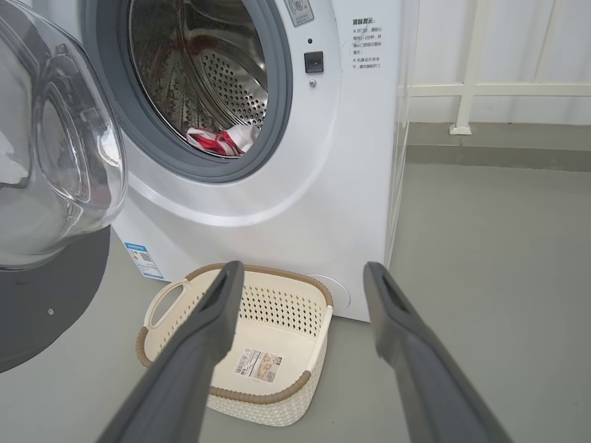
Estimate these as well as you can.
Estimate the distance from the camera to the blue label at (x=142, y=258). [cm] Just the number.
72.2

Is point (x=305, y=119) set back farther from the camera than the clothes at (x=219, y=140)?
No.

distance camera point (x=471, y=94)
[cm] Just the number.
106.8

In terms of distance from the camera, does point (x=225, y=95) exceed point (x=245, y=133)?
Yes.

Find the distance between point (x=224, y=40) and the camera. [cm] Just the number.
66.6

